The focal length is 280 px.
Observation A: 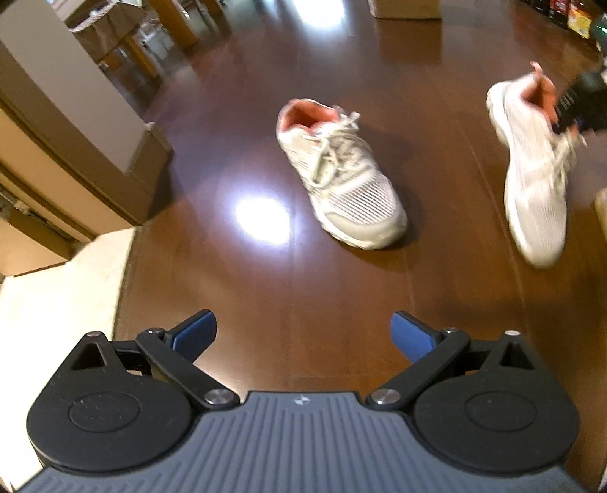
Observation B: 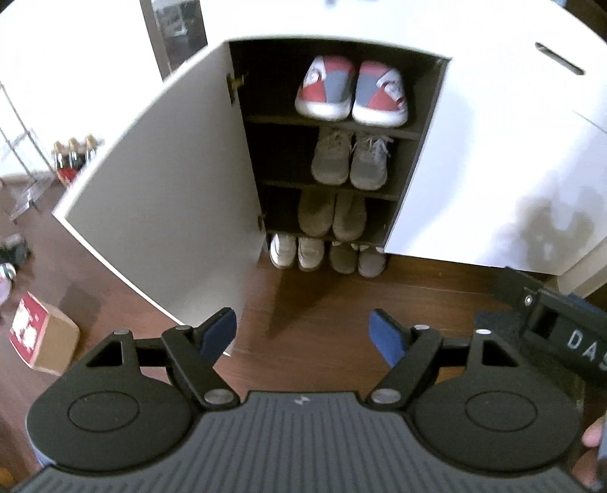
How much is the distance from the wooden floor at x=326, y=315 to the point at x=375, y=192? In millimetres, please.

415mm

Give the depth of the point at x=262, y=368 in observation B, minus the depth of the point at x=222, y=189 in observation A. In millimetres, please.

345mm

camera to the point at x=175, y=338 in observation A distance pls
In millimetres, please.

89mm

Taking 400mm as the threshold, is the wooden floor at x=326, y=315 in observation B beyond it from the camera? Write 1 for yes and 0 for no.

1

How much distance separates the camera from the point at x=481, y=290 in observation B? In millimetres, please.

894mm

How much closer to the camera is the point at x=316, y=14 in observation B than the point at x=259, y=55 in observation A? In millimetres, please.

367mm

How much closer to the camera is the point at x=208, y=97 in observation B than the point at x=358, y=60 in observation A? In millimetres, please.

162mm

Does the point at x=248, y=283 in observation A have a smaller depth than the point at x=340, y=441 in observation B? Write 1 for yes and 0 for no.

0

